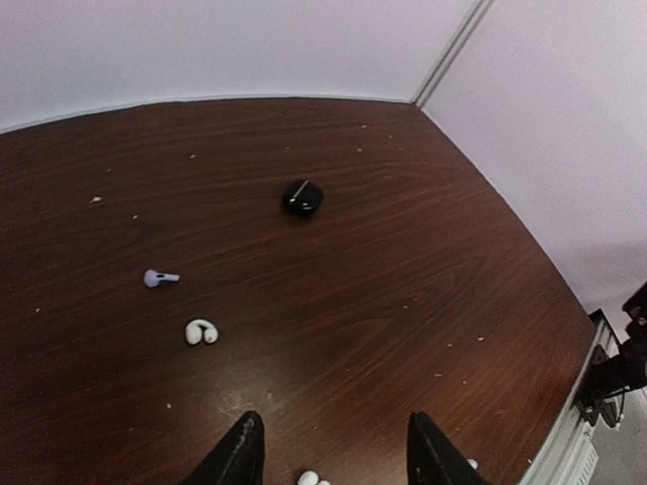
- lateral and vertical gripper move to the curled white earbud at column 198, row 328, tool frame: left by 121 millimeters, down by 90 millimeters
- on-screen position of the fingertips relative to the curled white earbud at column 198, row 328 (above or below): below
